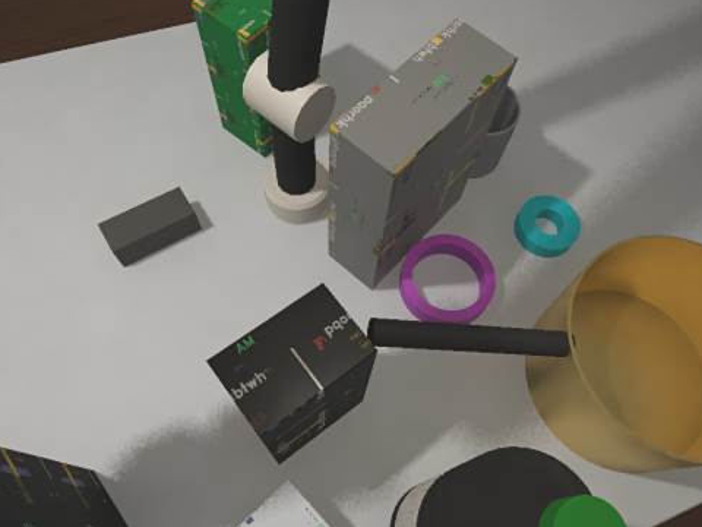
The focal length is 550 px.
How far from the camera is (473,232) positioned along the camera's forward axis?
62.0cm

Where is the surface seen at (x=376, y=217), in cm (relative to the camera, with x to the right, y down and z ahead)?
(2.2, -3.8, 46.0)

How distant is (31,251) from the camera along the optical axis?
58.6cm

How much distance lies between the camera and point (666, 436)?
52.3 cm

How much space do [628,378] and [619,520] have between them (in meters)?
0.387

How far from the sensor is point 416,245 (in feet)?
1.909

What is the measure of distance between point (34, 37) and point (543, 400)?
2026 mm

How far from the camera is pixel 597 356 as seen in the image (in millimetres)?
557

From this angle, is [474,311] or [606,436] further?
[474,311]

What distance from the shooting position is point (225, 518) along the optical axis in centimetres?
48.0

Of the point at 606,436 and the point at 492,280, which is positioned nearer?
the point at 606,436

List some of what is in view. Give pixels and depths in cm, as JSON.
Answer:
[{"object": "block", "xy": [149, 226], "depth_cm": 56.6}]

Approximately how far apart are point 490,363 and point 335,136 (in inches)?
11.13

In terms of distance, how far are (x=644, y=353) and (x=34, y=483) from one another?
0.552 meters

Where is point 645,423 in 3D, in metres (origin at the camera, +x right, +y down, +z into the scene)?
(0.292, 0.158, 0.528)

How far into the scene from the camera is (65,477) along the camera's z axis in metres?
0.418

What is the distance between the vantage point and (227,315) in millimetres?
564

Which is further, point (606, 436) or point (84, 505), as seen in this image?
point (606, 436)
